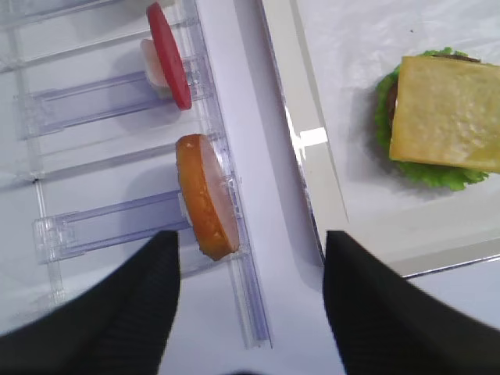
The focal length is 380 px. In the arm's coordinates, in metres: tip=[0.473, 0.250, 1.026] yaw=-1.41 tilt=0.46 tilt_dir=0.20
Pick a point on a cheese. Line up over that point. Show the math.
Cheese: pixel (447, 117)
Going straight down, the gripper lands at: (255, 222)
Offset right in the image: about 0.146 m
Offset up in the image: about 0.080 m
Image right, in the arm's axes = (cos(yaw), sin(yaw)) = (cos(-1.41), sin(-1.41)) = (0.160, -0.987)
Image up, in the arm's axes = (-sin(yaw), cos(yaw)) = (0.987, 0.160)
Move = offset right * image right + offset up * image up = 0.146 * (0.160, -0.987) + 0.080 * (0.987, 0.160) = (0.102, -0.131) m
Target = tip + move = (0.473, 0.250) + (0.102, -0.131) = (0.575, 0.119) m
Distance to move = sqrt(0.102^2 + (-0.131)^2) = 0.166 m
Lined up before moving (within 0.02 m)? 0.166 >= 0.02, so no
